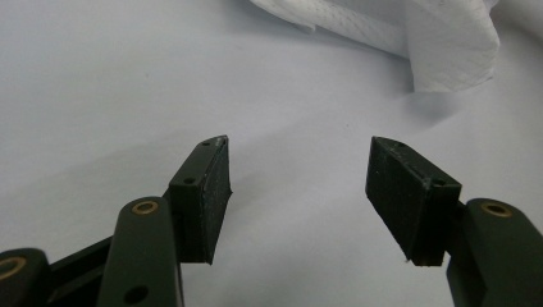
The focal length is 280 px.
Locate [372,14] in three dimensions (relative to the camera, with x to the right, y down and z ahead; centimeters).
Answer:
(7.1, -9.9, 19.5)

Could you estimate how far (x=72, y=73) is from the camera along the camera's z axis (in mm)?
136

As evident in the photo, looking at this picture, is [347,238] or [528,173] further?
[528,173]

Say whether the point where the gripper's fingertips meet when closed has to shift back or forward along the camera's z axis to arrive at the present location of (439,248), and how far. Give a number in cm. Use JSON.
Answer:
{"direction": "back", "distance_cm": 3.8}

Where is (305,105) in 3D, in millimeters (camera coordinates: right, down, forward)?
(20, -29, 169)

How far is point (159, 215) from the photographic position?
0.214 ft

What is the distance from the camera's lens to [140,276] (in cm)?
4.9

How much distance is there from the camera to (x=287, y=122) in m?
0.161

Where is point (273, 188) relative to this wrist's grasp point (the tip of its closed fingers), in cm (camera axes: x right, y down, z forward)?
(-0.9, 1.6, 3.3)

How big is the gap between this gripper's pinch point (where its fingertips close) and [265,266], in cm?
5.6

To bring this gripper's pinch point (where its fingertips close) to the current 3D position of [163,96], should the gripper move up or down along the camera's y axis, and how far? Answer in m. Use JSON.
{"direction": "up", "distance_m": 0.032}

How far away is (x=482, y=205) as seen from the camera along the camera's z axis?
0.068 meters

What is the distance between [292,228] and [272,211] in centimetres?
1.3

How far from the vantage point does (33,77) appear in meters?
0.131

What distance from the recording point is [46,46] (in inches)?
5.44

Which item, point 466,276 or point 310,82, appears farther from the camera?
point 310,82

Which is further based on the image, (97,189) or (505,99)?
(505,99)

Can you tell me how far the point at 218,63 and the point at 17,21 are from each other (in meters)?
0.100

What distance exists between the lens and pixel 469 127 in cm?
20.4

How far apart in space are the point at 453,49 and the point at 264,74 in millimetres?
113

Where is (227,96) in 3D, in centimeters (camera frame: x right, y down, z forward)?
(-2.5, -3.2, 15.6)

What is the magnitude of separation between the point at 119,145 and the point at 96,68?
4.5 centimetres

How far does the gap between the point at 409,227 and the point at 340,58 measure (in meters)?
0.145

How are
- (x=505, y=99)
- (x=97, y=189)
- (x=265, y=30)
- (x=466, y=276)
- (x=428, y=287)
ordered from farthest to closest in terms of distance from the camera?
(x=505, y=99) → (x=265, y=30) → (x=428, y=287) → (x=97, y=189) → (x=466, y=276)

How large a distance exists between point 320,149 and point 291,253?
0.060 m

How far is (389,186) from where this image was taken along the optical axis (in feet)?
0.283

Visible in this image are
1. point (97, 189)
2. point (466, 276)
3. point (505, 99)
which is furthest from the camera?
point (505, 99)
